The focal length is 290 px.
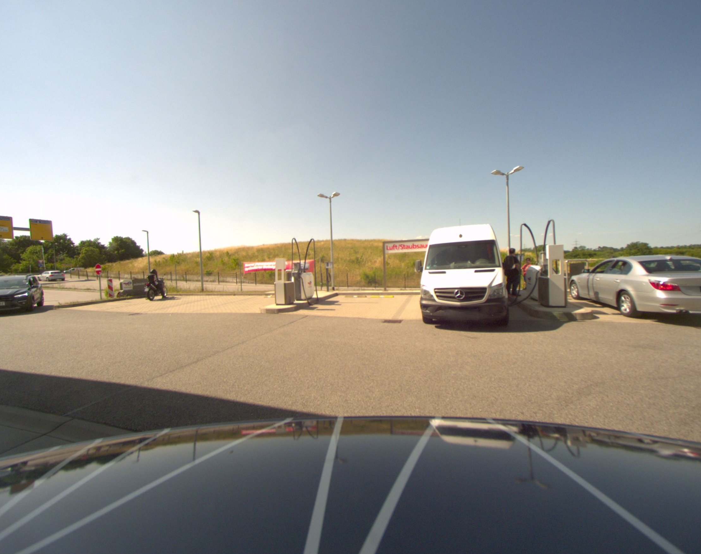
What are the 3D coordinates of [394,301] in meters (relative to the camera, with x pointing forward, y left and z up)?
(11.78, -1.75, -0.97)

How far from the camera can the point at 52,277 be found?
125 feet

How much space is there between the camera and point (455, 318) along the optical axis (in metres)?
6.35

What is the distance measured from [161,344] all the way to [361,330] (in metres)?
4.75

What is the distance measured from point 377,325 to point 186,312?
27.2 ft

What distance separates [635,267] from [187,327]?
468 inches

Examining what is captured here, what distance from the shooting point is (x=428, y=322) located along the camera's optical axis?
23.8 feet

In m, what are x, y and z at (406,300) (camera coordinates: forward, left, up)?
(12.05, -2.28, -0.94)

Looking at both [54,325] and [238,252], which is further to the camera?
[238,252]

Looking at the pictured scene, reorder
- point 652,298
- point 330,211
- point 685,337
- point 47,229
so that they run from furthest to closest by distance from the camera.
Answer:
point 47,229
point 330,211
point 652,298
point 685,337

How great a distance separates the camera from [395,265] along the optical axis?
3804cm

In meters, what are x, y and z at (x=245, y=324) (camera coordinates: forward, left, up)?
(8.44, 3.14, -1.41)

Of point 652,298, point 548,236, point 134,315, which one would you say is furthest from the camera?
point 134,315

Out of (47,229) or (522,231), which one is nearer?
(522,231)

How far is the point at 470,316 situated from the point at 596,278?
5.45 metres

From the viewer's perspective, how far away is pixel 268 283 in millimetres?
34363

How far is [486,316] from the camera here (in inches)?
245

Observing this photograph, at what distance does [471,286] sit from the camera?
20.9 feet

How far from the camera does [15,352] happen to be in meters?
6.34

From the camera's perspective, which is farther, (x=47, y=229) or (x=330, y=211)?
(x=47, y=229)

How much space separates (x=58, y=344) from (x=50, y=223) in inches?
2005

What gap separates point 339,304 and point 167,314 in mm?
6842

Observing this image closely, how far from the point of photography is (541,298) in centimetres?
830
